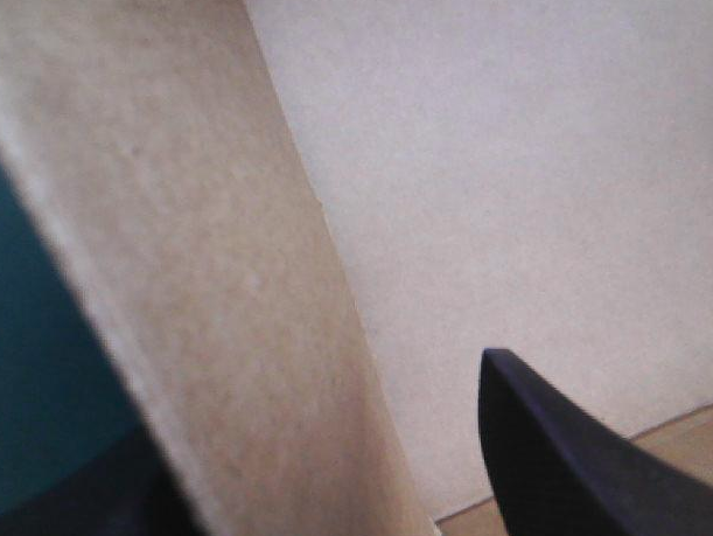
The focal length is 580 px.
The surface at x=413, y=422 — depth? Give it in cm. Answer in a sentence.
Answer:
Seen from the camera, the surface at x=413, y=422 lies at a depth of 19.0 cm.
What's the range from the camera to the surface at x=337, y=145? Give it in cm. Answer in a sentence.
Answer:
Relative to the camera, the surface at x=337, y=145 sits at a depth of 16.3 cm.
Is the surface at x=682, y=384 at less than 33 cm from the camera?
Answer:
Yes
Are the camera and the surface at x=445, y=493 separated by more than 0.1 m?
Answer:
Yes
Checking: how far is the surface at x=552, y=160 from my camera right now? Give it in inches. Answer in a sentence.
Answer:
From the viewpoint of this photo, the surface at x=552, y=160 is 7.1 in away.
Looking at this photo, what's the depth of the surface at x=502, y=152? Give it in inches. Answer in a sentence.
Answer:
The surface at x=502, y=152 is at a depth of 6.9 in.
